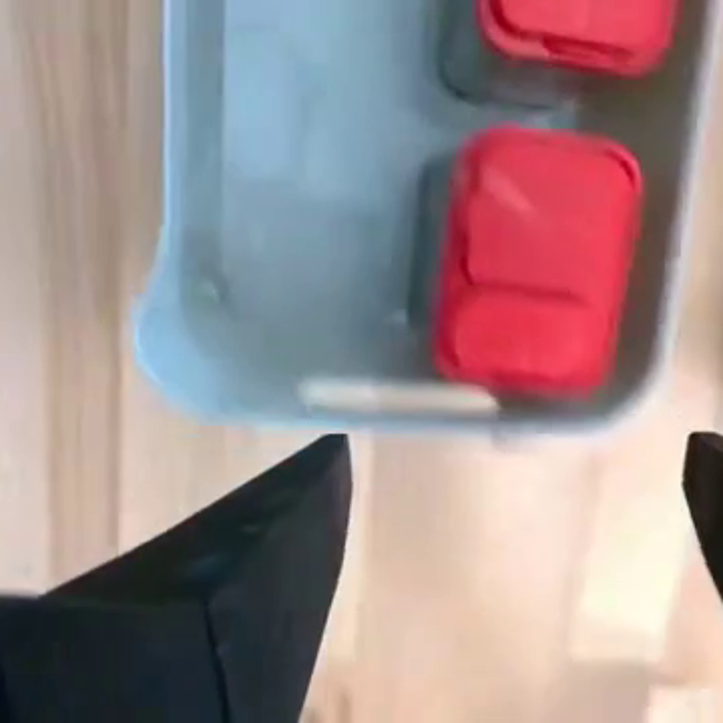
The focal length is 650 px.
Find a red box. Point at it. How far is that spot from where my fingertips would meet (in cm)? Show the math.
Where the fingertips would meet: at (516, 473), depth ≈ 10.9 cm
Red box: at (547, 183), depth ≈ 16.2 cm
Ahead = object depth - fingertip depth = 16.2 - 10.9 = 5.3 cm
Right of the fingertips ≈ 1.3 cm
Down from the fingertips ≈ -6.3 cm
Total distance = √(ahead² + right² + down²) = √(5.3² + 1.3² + (-6.3)²) = 8.3 cm
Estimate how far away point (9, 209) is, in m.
0.22
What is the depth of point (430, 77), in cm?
23.2
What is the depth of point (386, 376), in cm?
25.3
